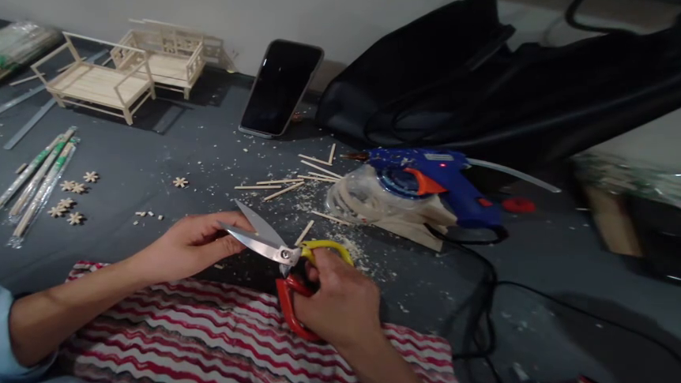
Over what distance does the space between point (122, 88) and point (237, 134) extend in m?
0.203

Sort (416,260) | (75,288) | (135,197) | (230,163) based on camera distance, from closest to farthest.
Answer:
(75,288) → (135,197) → (230,163) → (416,260)

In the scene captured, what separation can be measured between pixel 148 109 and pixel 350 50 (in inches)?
13.17

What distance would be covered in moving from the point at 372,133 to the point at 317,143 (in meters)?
0.080

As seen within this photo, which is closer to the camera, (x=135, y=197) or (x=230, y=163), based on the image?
(x=135, y=197)

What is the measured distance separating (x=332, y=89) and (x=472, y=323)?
1.492ft

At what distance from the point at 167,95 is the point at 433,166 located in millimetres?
424

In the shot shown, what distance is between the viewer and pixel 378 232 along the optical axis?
40.9 cm

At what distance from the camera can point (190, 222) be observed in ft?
0.632

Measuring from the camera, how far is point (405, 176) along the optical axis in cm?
32.3

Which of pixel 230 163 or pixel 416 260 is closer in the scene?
pixel 230 163

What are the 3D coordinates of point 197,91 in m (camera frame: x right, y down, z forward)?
(-0.246, -0.252, 0.411)

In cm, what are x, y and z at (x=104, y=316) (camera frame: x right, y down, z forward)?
(-22.6, 17.7, 18.5)

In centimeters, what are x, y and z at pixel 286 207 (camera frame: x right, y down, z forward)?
(-6.9, 3.0, 36.2)

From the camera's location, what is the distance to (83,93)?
0.259 metres

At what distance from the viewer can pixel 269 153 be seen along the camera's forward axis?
0.399 meters

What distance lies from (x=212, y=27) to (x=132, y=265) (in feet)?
2.202

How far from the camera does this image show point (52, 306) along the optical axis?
0.132 meters

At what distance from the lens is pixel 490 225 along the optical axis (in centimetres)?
29.6

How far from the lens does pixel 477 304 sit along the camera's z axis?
0.427 meters

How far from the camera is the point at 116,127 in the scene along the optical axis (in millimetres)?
300

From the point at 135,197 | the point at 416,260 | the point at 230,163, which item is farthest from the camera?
the point at 416,260

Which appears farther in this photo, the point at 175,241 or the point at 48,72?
the point at 48,72
